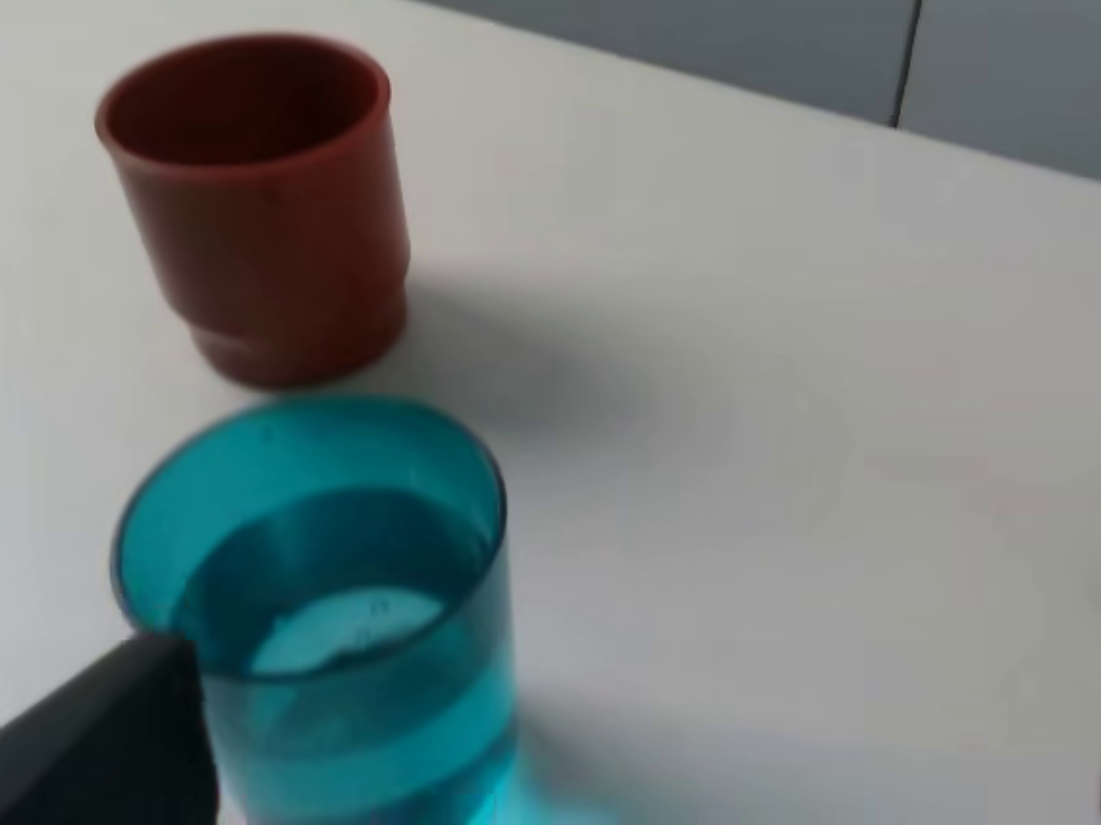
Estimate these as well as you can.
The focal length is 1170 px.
<question>Quick question, how long is the red cup?</question>
<answer>approximately 10.8cm</answer>
<question>Measure the width of the red cup from the image.</question>
<answer>approximately 7.3cm</answer>
